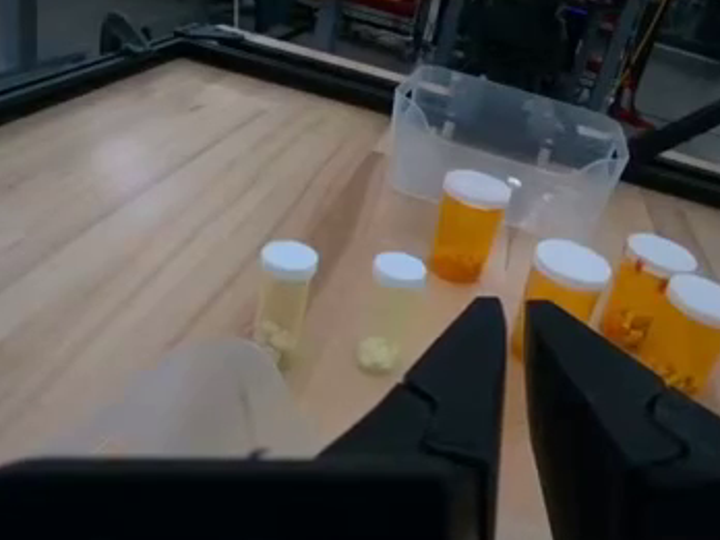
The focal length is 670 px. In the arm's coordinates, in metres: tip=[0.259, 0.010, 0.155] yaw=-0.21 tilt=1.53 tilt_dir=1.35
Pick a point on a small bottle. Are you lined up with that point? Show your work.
Small bottle: pixel (398, 267)
Going straight down, the gripper lands: below the image
Error right in the image ~ -0.016 m
Error up in the image ~ 0.208 m
Image right, in the arm's axes = (cos(yaw), sin(yaw)) = (cos(-0.21), sin(-0.21)) = (0.978, -0.208)
Image up, in the arm's axes = (-sin(yaw), cos(yaw)) = (0.208, 0.978)
Move = error right * image right + error up * image up = -0.016 * (0.978, -0.208) + 0.208 * (0.208, 0.978) = (0.028, 0.207) m
New position = tip + move = (0.259, 0.010) + (0.028, 0.207) = (0.287, 0.217) m
Distance to move = sqrt(0.028**2 + 0.207**2) = 0.209 m
Lined up (within 0.02 m)? 0.209 >= 0.02, so no
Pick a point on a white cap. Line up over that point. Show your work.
White cap: pixel (567, 261)
Going straight down, the gripper lands: below the image
Error right in the image ~ 0.078 m
Error up in the image ~ 0.250 m
Image right, in the arm's axes = (cos(yaw), sin(yaw)) = (cos(-0.21), sin(-0.21)) = (0.978, -0.208)
Image up, in the arm's axes = (-sin(yaw), cos(yaw)) = (0.208, 0.978)
Move = error right * image right + error up * image up = 0.078 * (0.978, -0.208) + 0.250 * (0.208, 0.978) = (0.128, 0.228) m
New position = tip + move = (0.259, 0.010) + (0.128, 0.228) = (0.387, 0.238) m
Distance to move = sqrt(0.128**2 + 0.228**2) = 0.261 m
Already lined up (within 0.02 m)? 0.261 >= 0.02, so no
